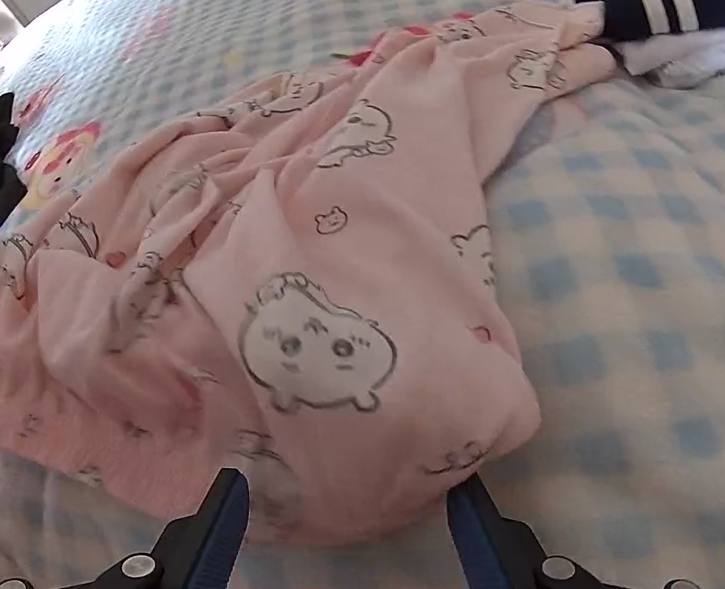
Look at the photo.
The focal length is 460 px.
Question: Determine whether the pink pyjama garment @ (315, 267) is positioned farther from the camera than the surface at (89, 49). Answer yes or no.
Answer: No.

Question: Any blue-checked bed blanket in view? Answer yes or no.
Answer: Yes.

